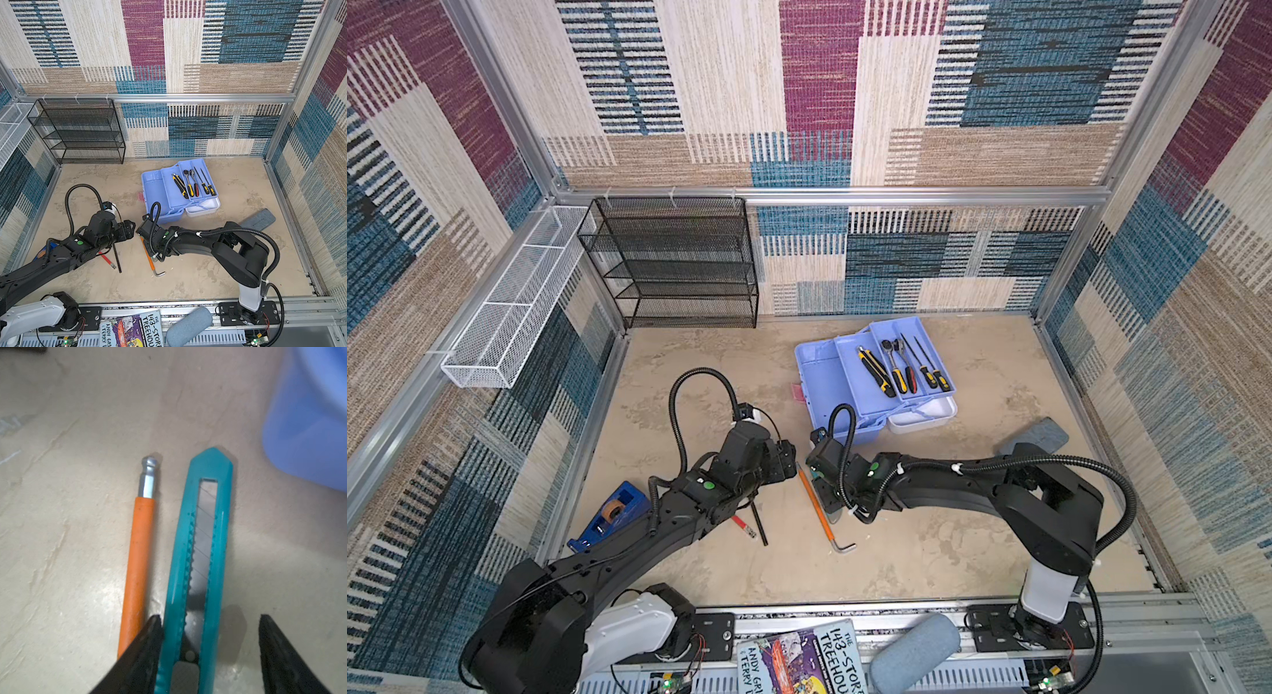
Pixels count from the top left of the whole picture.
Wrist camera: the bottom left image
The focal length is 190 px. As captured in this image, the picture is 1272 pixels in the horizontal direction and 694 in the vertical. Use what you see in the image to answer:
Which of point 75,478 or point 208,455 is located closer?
point 208,455

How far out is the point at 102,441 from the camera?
0.126 m

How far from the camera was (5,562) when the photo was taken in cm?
13.6

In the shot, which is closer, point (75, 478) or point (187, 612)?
point (187, 612)

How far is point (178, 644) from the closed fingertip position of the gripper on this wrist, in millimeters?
17

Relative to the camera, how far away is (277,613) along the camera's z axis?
0.099 meters

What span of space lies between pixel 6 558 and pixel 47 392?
0.314 feet

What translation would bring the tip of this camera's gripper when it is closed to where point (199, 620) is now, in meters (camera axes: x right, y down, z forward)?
(-0.003, -0.001, 0.007)

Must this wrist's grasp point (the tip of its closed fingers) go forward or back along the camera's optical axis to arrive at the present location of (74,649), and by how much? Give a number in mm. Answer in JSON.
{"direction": "forward", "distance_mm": 31}

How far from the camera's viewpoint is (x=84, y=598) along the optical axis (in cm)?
12.4

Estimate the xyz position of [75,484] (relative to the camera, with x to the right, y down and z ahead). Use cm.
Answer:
(-5.5, -2.0, 12.8)

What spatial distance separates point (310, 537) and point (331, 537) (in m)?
0.012

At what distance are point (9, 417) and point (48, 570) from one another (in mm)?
91

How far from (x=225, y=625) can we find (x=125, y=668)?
0.058 metres

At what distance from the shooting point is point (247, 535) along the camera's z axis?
104 millimetres

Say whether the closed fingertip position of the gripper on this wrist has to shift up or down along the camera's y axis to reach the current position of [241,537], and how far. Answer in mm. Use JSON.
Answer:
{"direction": "up", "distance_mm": 40}

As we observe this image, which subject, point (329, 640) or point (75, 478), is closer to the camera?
point (329, 640)

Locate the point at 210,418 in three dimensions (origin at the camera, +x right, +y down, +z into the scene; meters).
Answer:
(0.022, -0.056, 0.111)

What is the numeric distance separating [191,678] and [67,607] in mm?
79

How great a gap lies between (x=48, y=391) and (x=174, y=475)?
91mm

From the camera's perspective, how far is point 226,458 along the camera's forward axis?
100 mm

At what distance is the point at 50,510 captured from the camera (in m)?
0.131

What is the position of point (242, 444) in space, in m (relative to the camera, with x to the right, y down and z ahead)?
(0.040, -0.041, 0.107)

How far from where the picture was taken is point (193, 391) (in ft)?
0.375

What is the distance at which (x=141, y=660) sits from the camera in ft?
0.238
